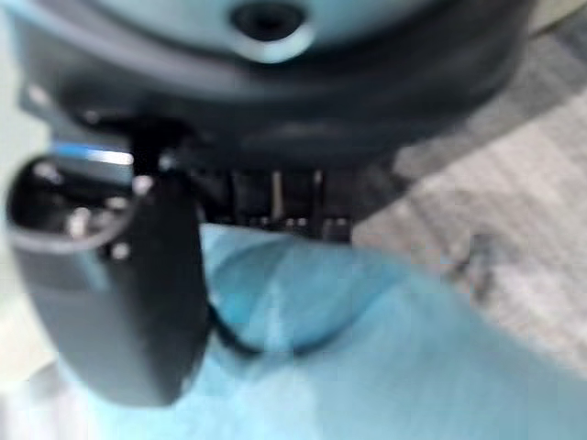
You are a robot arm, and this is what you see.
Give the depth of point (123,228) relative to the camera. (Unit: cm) It's roughly 5.2 cm from the lens.
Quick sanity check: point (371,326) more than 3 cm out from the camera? Yes.
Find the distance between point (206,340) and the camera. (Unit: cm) It's roughly 8.4 cm from the lens.
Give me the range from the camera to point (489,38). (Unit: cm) Close to 4.7 cm.
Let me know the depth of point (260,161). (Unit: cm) About 7.6 cm from the camera.
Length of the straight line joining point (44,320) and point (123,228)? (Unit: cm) It's about 3.2 cm.
